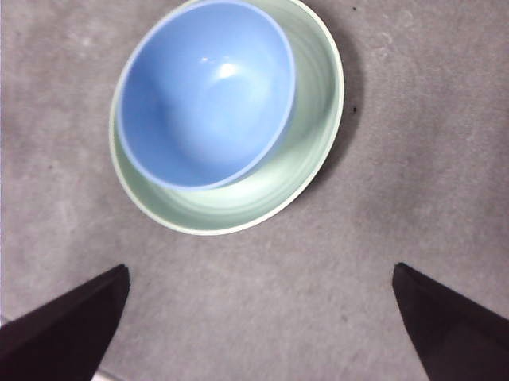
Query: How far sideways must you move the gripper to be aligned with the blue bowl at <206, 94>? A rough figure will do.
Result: Left by 5 cm
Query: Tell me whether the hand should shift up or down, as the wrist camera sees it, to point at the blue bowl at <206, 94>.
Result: Up
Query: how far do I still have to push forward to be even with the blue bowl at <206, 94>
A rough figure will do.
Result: 22 cm
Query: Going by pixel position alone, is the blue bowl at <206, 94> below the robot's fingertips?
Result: No
